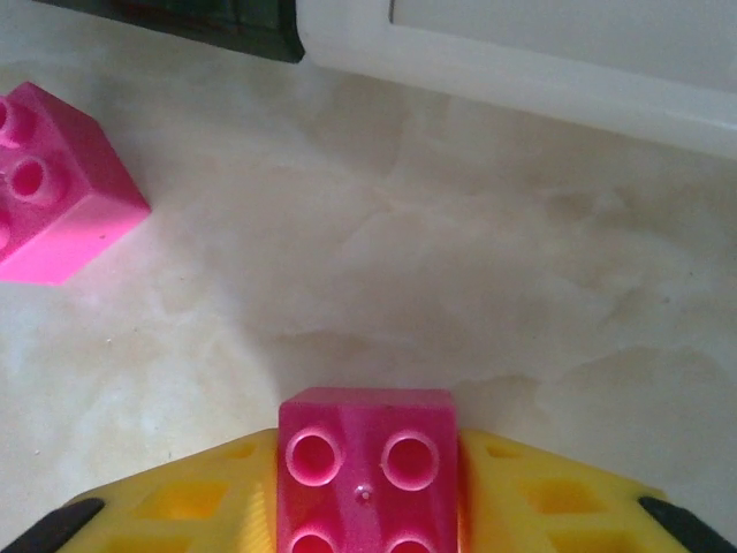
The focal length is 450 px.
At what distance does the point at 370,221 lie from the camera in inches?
3.99

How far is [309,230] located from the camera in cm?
10.3

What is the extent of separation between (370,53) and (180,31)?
39 millimetres

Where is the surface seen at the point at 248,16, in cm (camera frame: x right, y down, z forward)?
(-2.0, -4.3, 7.3)

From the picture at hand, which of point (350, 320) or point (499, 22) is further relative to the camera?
point (350, 320)

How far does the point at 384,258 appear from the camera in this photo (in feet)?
0.329

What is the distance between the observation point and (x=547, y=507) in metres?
0.072

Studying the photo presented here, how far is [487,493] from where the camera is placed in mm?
68

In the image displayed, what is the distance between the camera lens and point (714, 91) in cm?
6.0

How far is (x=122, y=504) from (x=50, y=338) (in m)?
0.068

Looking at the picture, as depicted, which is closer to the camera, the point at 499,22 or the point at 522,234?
the point at 499,22

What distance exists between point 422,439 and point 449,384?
0.022 meters

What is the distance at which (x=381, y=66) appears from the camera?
7.2 cm

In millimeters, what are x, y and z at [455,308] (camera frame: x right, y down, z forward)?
(18, 6, 97)

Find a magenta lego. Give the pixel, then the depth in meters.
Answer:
(369, 461), 0.078 meters

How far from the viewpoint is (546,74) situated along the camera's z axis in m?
0.065

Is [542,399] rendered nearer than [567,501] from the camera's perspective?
No

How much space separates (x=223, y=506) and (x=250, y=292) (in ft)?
0.169
